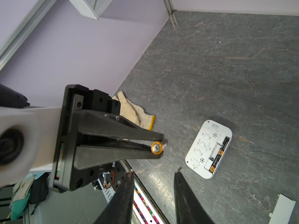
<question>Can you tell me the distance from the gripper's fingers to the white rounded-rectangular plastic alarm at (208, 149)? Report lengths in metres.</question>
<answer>~0.280 metres</answer>
